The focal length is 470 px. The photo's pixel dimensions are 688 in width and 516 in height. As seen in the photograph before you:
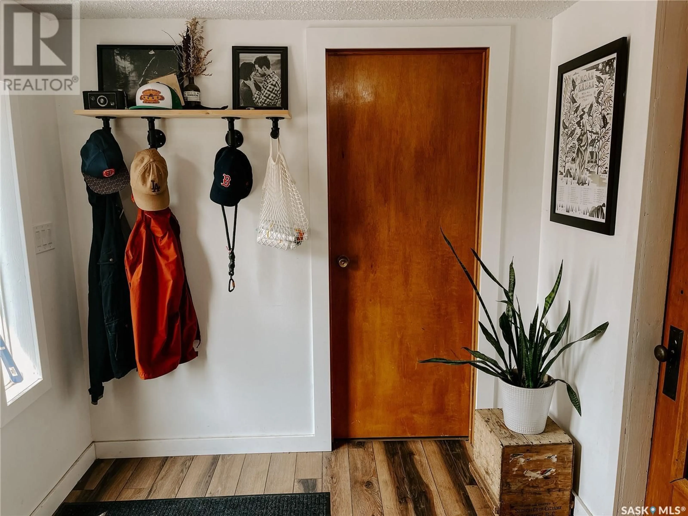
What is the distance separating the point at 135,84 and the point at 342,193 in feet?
3.53

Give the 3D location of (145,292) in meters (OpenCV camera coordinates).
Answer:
(-0.91, 0.16, 2.16)

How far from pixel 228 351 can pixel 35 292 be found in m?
0.90

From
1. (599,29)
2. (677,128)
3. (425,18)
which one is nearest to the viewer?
(677,128)

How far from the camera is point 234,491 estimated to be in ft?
7.29

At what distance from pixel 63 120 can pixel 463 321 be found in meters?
2.18

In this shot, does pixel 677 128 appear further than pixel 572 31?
No

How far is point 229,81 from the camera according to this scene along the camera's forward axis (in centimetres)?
219

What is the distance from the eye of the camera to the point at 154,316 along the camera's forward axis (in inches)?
87.2

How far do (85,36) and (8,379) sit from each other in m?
1.51

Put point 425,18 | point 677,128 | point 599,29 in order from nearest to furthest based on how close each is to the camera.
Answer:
point 677,128 → point 599,29 → point 425,18

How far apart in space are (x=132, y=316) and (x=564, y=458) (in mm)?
1986

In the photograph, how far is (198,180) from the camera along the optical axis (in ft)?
7.41

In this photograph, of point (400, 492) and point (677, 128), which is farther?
point (400, 492)

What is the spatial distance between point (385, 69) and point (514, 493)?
198 centimetres

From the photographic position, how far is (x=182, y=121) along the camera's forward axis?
2207mm

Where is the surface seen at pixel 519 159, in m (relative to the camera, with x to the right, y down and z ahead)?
(0.85, -0.48, 2.27)

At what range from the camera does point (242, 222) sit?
2.30 meters

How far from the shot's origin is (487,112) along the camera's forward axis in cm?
223

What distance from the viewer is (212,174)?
7.40ft

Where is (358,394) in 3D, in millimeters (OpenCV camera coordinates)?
(77, 743, 2564)

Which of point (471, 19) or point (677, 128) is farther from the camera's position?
point (471, 19)

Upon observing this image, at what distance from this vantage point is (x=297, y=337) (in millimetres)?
2422
